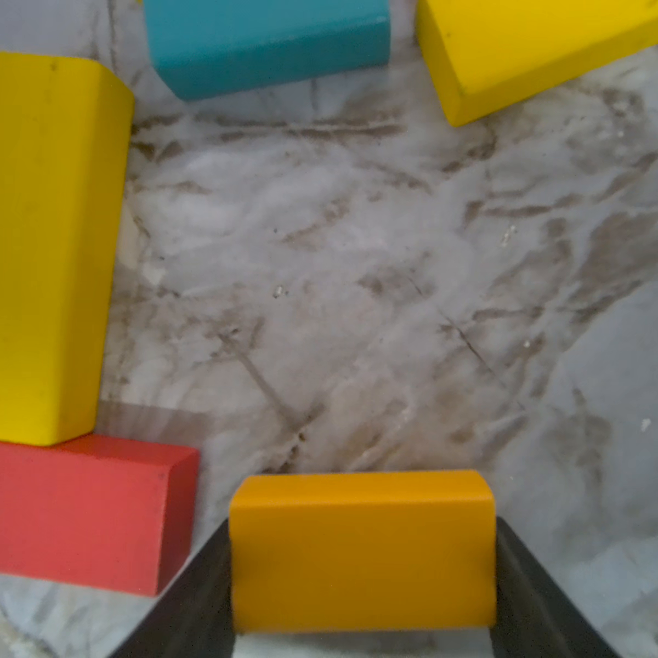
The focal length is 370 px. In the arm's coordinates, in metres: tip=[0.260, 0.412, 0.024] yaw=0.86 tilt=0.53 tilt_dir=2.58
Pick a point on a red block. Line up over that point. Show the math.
Red block: at (78, 512)
Going straight down, the gripper lands at: (367, 537)
Gap right in the picture ≈ -0.069 m
Gap up in the picture ≈ 0.008 m
Picture right, in the arm's axes = (cos(yaw), sin(yaw)) = (cos(0.86), sin(0.86)) = (0.652, 0.758)
Picture up, in the arm's axes = (-sin(yaw), cos(yaw)) = (-0.758, 0.652)
Move = gap right * picture right + gap up * picture up = -0.069 * (0.652, 0.758) + 0.008 * (-0.758, 0.652) = (-0.051, -0.047) m
Goal = tip + move = (0.260, 0.412) + (-0.051, -0.047) = (0.209, 0.365) m
Length of the move = sqrt((-0.051)^2 + (-0.047)^2) = 0.069 m
Already lined up (within 0.02 m)? 0.069 >= 0.02, so no
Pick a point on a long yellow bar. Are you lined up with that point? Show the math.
Long yellow bar: at (502, 49)
Going straight down, the gripper lands at: (367, 537)
Gap right in the picture ≈ 0.032 m
Gap up in the picture ≈ 0.112 m
Picture right, in the arm's axes = (cos(yaw), sin(yaw)) = (cos(0.86), sin(0.86)) = (0.652, 0.758)
Picture up, in the arm's axes = (-sin(yaw), cos(yaw)) = (-0.758, 0.652)
Move = gap right * picture right + gap up * picture up = 0.032 * (0.652, 0.758) + 0.112 * (-0.758, 0.652) = (-0.064, 0.097) m
Goal = tip + move = (0.260, 0.412) + (-0.064, 0.097) = (0.196, 0.509) m
Length of the move = sqrt((-0.064)^2 + 0.097^2) = 0.116 m
Lined up (within 0.02 m)? 0.116 >= 0.02, so no
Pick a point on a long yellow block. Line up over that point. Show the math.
Long yellow block: at (56, 106)
Going straight down, the gripper lands at: (367, 537)
Gap right in the picture ≈ -0.078 m
Gap up in the picture ≈ 0.101 m
Picture right, in the arm's axes = (cos(yaw), sin(yaw)) = (cos(0.86), sin(0.86)) = (0.652, 0.758)
Picture up, in the arm's axes = (-sin(yaw), cos(yaw)) = (-0.758, 0.652)
Move = gap right * picture right + gap up * picture up = -0.078 * (0.652, 0.758) + 0.101 * (-0.758, 0.652) = (-0.127, 0.007) m
Goal = tip + move = (0.260, 0.412) + (-0.127, 0.007) = (0.133, 0.419) m
Length of the move = sqrt((-0.127)^2 + 0.007^2) = 0.127 m
Already lined up (within 0.02 m)? 0.127 >= 0.02, so no
